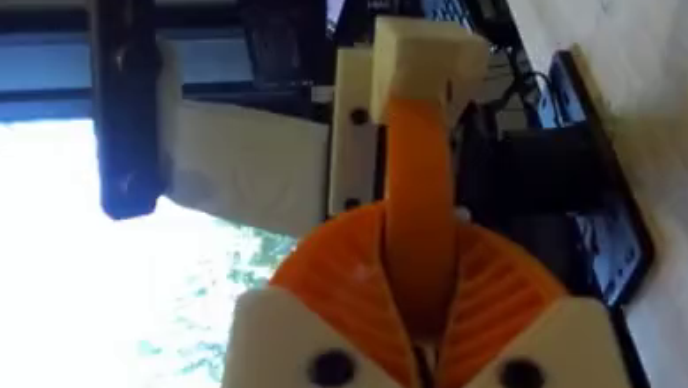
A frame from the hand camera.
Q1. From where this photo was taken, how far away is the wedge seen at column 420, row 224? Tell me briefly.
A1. Approximately 0.17 metres.

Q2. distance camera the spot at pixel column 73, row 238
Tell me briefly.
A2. Depth: 2.68 metres.

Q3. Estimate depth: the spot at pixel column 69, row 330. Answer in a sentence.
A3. The depth is 2.48 metres.

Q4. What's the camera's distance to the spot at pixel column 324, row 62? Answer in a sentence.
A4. It's 2.04 metres away.

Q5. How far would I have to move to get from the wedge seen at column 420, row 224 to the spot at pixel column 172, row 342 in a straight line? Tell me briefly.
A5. 2.45 metres or so.

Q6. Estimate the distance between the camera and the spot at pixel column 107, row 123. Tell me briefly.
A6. 0.33 metres from the camera.

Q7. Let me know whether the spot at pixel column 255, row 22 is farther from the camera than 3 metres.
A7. No

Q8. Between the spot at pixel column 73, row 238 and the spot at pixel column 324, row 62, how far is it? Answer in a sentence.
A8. It's about 1.32 metres.

